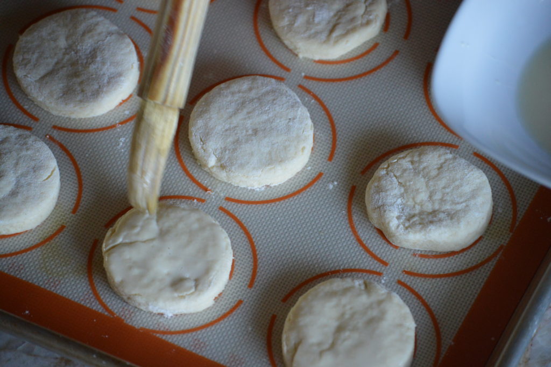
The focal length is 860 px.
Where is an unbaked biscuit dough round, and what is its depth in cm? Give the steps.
Pixel: (167, 259)
Edges: (104, 255), (230, 264)
Apparent size = sqrt((230 - 104)^2 + (264 - 255)^2) = 126 px
Actual size: about 6.2 cm
Depth = focal length * actual size / apparent size = 860 * 6.2 / 126 = 42.3 cm
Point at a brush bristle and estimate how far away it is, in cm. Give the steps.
Pixel: (150, 153)
Edges: (141, 209), (157, 103)
Apparent size = sqrt((157 - 141)^2 + (209 - 103)^2) = 107 px
Actual size: about 4.7 cm
Depth = focal length * actual size / apparent size = 860 * 4.7 / 107 = 37.8 cm
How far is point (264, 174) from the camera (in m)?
0.431
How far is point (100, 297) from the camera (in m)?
0.420
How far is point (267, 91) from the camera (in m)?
0.447
